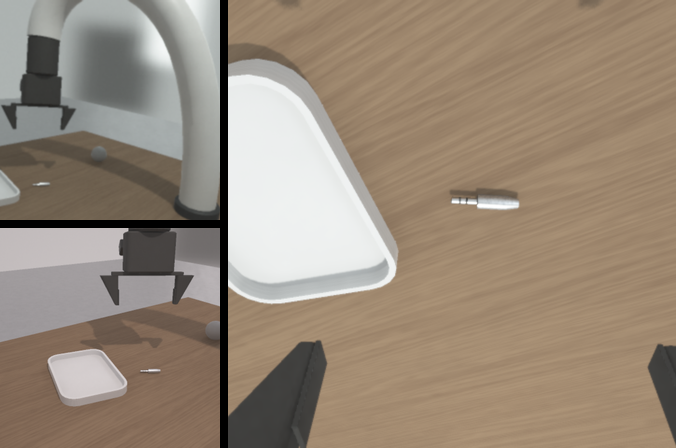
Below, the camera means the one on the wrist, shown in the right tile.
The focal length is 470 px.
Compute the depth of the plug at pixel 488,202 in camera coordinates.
Around 24 centimetres

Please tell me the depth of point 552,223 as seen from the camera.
Around 26 centimetres

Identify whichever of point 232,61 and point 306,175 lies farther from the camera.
Point 306,175

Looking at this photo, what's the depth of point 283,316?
Around 34 centimetres

